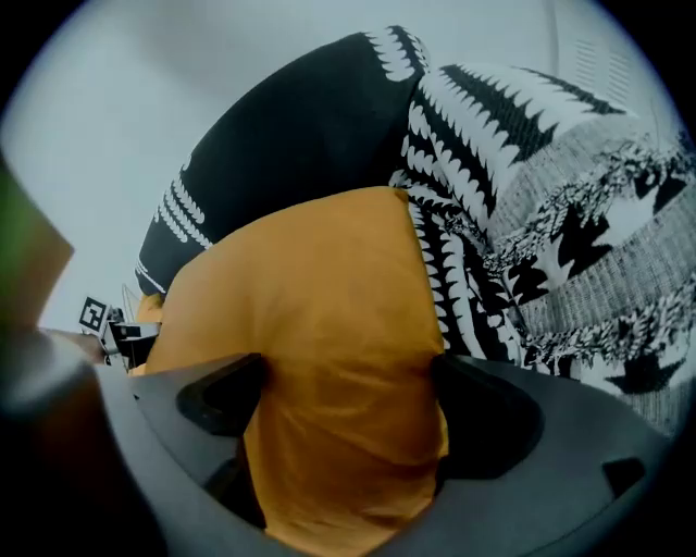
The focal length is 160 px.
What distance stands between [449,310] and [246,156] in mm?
413

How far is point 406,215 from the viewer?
0.484 feet

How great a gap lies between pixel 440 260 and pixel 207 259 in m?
0.290

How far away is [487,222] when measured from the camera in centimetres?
12.8

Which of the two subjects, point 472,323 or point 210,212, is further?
point 210,212

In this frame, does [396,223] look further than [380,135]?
No

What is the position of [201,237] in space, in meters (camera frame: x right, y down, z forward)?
(-0.419, -0.105, 0.388)

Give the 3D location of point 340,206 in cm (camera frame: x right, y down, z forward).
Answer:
(-0.4, -7.1, 16.6)

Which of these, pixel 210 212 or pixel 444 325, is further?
pixel 210 212

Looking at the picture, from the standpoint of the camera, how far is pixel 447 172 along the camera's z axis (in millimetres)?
169

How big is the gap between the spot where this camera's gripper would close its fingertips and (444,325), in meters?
0.121

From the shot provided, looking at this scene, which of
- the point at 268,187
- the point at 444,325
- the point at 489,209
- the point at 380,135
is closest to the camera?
the point at 489,209

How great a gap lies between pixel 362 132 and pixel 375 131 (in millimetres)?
22

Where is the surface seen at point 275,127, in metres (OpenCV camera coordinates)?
(-0.122, -0.256, 0.221)

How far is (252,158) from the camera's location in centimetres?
25.6

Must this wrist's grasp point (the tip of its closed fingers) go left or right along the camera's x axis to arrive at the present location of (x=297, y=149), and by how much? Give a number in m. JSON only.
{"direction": "left", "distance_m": 0.078}

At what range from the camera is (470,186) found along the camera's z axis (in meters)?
0.142

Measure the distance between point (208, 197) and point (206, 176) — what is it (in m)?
0.051

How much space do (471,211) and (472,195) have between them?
0.068ft

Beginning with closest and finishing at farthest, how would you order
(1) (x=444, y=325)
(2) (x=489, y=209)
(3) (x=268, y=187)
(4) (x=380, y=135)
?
(2) (x=489, y=209) → (1) (x=444, y=325) → (4) (x=380, y=135) → (3) (x=268, y=187)

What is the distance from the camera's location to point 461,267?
6.23 inches

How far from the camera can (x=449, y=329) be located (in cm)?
14.7

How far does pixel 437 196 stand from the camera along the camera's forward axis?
242mm

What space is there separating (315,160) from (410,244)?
0.247 m

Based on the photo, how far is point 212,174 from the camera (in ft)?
0.889

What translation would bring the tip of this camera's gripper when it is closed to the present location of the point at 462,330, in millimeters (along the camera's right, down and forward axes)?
(118, 0, 25)
